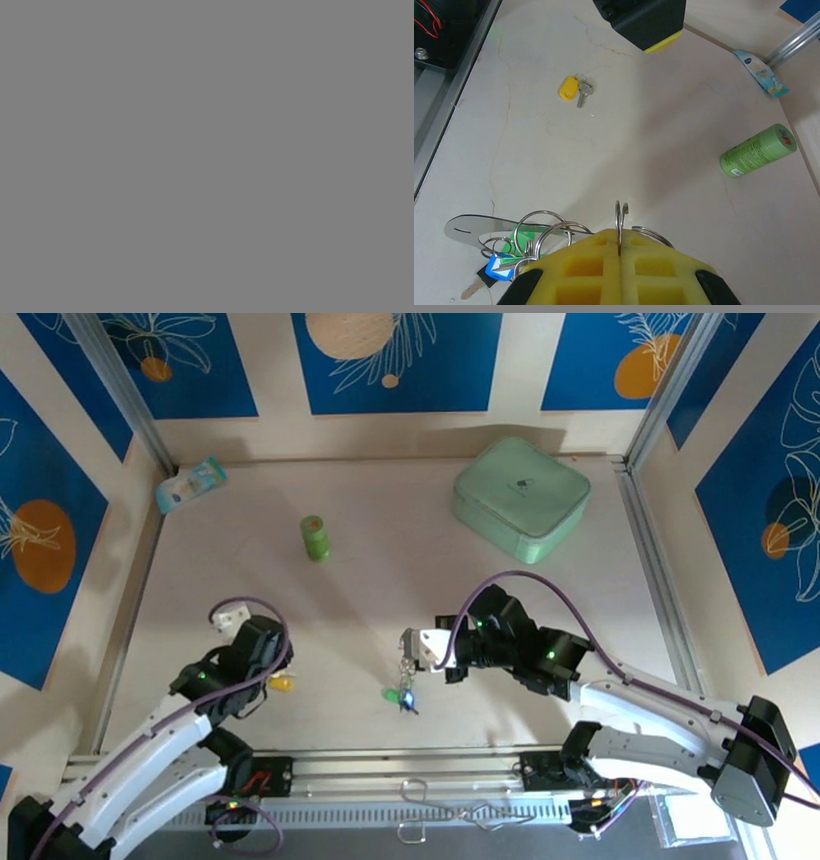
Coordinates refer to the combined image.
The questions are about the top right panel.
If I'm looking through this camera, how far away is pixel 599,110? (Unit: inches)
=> ~14.7 inches
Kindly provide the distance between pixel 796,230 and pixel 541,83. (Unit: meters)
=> ~0.508 meters
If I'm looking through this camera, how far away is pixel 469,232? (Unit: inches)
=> ~9.1 inches
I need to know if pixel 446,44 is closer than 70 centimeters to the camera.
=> yes
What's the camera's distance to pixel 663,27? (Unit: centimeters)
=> ~19.2 centimeters
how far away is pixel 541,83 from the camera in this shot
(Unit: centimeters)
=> ~34.8 centimeters
